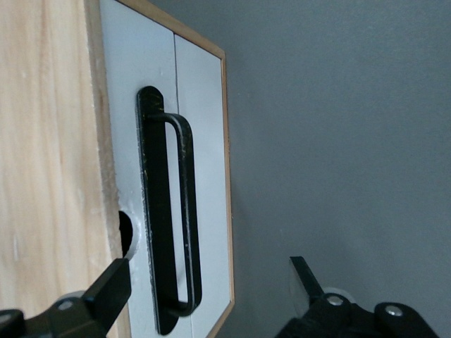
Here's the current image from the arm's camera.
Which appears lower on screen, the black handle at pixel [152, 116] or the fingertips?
The fingertips
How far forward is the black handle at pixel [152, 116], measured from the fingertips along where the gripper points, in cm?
5.2 centimeters
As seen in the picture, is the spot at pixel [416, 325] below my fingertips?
Yes
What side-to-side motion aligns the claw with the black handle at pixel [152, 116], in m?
Left by 0.047 meters
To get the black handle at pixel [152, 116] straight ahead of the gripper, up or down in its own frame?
Up
